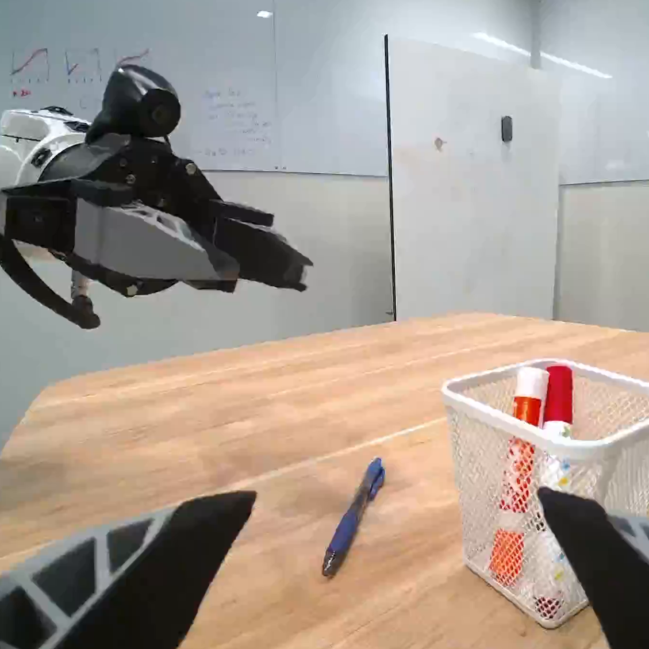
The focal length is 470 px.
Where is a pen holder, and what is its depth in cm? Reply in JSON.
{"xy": [612, 460], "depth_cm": 17.8}
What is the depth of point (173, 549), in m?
0.081
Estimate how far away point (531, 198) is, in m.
2.573
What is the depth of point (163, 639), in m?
0.077
